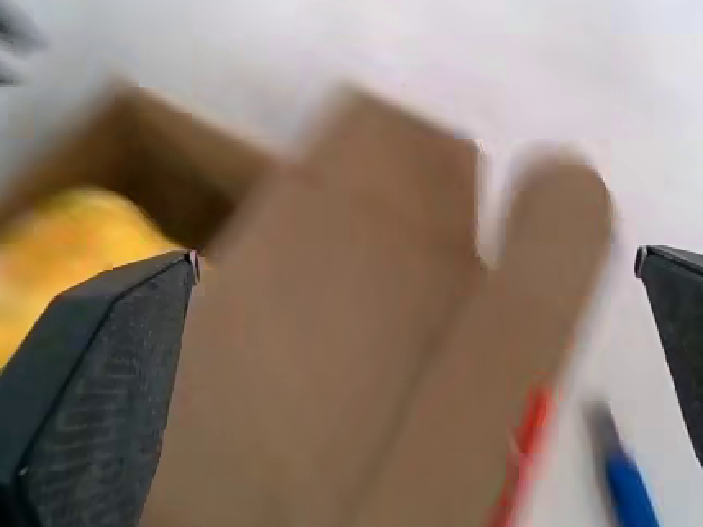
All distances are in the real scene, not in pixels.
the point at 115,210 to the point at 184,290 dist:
166 mm
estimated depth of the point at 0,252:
240 mm
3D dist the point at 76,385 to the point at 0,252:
202 mm
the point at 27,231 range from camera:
245 mm
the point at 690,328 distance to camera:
86 mm
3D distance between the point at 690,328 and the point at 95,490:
76 mm
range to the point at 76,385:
65 mm
